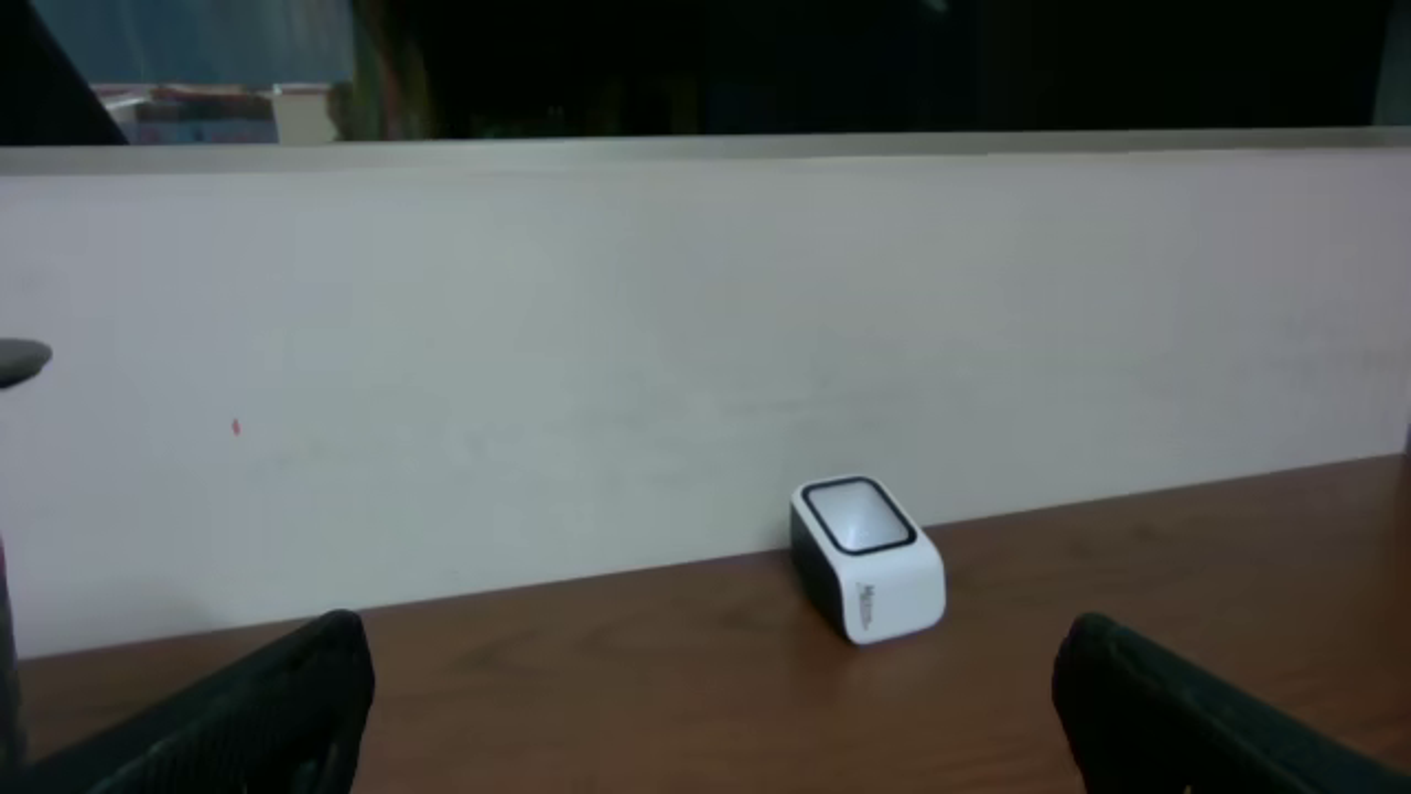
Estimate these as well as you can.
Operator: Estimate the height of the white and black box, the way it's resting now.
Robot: 8.6 cm
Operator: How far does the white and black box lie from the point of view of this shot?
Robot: 52.7 cm
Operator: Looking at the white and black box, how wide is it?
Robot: 10.7 cm
